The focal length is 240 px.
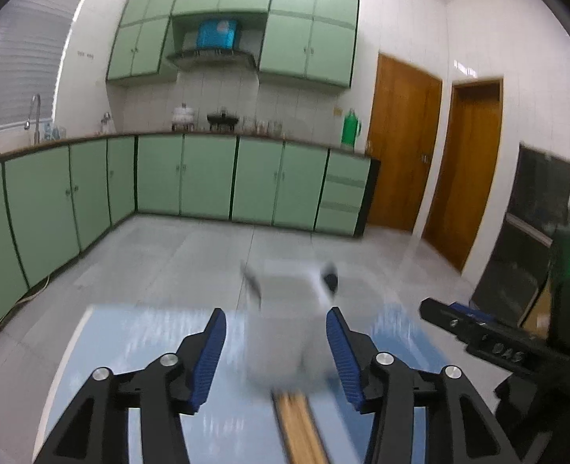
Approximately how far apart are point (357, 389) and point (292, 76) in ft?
7.128

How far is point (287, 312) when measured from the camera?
21.4cm

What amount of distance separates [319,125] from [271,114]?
50.4cm

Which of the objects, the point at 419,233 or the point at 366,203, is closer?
the point at 366,203

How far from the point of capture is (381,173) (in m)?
2.494

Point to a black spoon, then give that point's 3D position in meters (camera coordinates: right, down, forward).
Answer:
(330, 279), at (0.054, 0.055, 0.277)

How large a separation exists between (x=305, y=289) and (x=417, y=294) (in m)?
1.544

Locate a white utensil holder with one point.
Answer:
(289, 329)

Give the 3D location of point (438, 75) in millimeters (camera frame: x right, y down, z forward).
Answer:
(1850, -1916, 2015)

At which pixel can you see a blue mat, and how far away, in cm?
(165, 336), 28.5 cm

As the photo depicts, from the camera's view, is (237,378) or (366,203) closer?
(237,378)

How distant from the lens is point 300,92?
2.157m

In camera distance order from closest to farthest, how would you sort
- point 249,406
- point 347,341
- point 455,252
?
1. point 347,341
2. point 249,406
3. point 455,252

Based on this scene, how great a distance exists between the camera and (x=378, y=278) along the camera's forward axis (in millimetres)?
1604

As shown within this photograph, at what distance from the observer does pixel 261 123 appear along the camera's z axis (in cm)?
194.6

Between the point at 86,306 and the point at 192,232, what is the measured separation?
3.445ft

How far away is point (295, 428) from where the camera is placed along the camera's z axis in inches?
7.68

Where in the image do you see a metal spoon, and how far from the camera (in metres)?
(252, 283), 0.253 metres

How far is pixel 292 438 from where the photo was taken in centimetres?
18.3

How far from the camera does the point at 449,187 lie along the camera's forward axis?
2.377m

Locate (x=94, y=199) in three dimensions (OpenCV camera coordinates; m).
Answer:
(-1.316, -0.253, 1.289)
